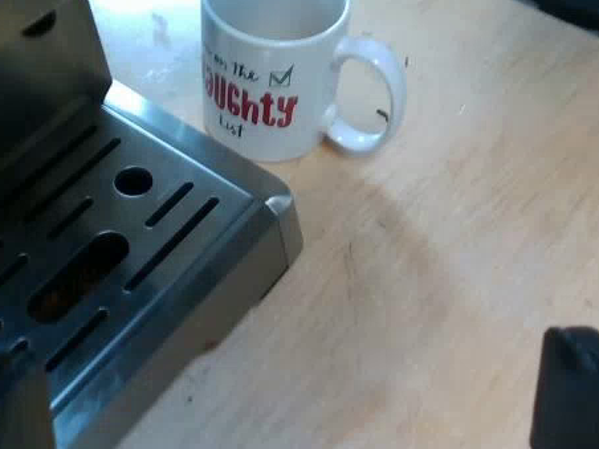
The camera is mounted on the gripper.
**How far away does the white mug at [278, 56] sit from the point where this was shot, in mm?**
407 millimeters

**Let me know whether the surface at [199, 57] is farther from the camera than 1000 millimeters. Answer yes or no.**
no

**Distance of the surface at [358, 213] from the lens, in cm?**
46.4 centimeters

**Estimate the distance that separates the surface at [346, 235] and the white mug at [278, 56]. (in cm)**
10.9 centimeters

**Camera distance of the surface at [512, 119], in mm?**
521 millimeters

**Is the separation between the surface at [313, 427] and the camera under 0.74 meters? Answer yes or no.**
yes

